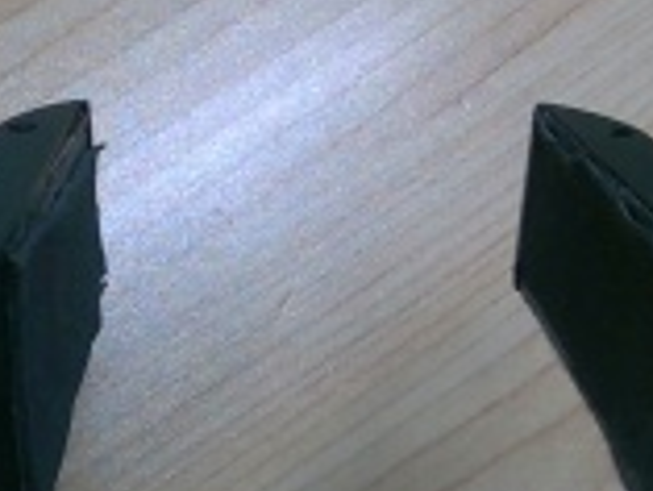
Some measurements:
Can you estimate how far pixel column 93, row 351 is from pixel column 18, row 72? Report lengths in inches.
Approximately 1.8 in
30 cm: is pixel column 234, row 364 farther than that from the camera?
No
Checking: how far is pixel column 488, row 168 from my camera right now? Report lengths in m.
Approximately 0.155 m
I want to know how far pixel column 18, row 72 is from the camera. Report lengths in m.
Approximately 0.133 m
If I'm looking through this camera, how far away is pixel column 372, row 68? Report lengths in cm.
Approximately 15.4 cm
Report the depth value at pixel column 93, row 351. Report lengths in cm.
Approximately 12.3 cm
